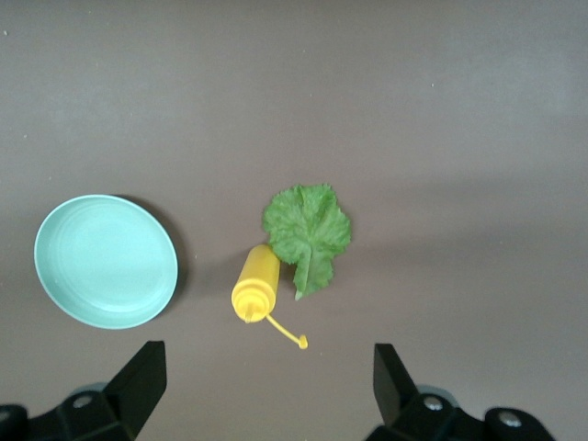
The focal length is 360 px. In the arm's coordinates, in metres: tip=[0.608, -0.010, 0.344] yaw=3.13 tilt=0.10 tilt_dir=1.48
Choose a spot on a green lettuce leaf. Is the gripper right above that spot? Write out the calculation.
Green lettuce leaf: at (307, 231)
Where the gripper would land: (287, 214)
Offset right in the picture ~ 0.027 m
Offset up in the picture ~ -0.024 m
Picture right, in the arm's axes = (cos(yaw), sin(yaw)) = (cos(3.13), sin(3.13)) = (-1.000, 0.012)
Picture up, in the arm's axes = (-sin(yaw), cos(yaw)) = (-0.012, -1.000)
Move = offset right * picture right + offset up * picture up = 0.027 * (-1.000, 0.012) + (-0.024) * (-0.012, -1.000) = (-0.027, 0.024) m
Goal = tip + move = (0.608, -0.010) + (-0.027, 0.024) = (0.581, 0.014) m
Length of the move = sqrt((-0.027)**2 + 0.024**2) = 0.036 m
Lined up (within 0.02 m)? 0.036 >= 0.02, so no
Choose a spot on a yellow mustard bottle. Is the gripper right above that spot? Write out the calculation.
Yellow mustard bottle: at (255, 283)
Where the gripper would land: (287, 214)
Offset right in the picture ~ -0.032 m
Offset up in the picture ~ -0.051 m
Picture right, in the arm's axes = (cos(yaw), sin(yaw)) = (cos(3.13), sin(3.13)) = (-1.000, 0.012)
Picture up, in the arm's axes = (-sin(yaw), cos(yaw)) = (-0.012, -1.000)
Move = offset right * picture right + offset up * picture up = -0.032 * (-1.000, 0.012) + (-0.051) * (-0.012, -1.000) = (0.033, 0.051) m
Goal = tip + move = (0.608, -0.010) + (0.033, 0.051) = (0.641, 0.041) m
Length of the move = sqrt(0.033**2 + 0.051**2) = 0.061 m
Lined up (within 0.02 m)? 0.061 >= 0.02, so no
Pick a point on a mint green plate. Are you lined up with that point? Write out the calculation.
Mint green plate: at (107, 261)
Where the gripper would land: (287, 214)
Offset right in the picture ~ -0.262 m
Offset up in the picture ~ -0.069 m
Picture right, in the arm's axes = (cos(yaw), sin(yaw)) = (cos(3.13), sin(3.13)) = (-1.000, 0.012)
Picture up, in the arm's axes = (-sin(yaw), cos(yaw)) = (-0.012, -1.000)
Move = offset right * picture right + offset up * picture up = -0.262 * (-1.000, 0.012) + (-0.069) * (-0.012, -1.000) = (0.263, 0.066) m
Goal = tip + move = (0.608, -0.010) + (0.263, 0.066) = (0.871, 0.056) m
Length of the move = sqrt(0.263**2 + 0.066**2) = 0.271 m
Lined up (within 0.02 m)? 0.271 >= 0.02, so no
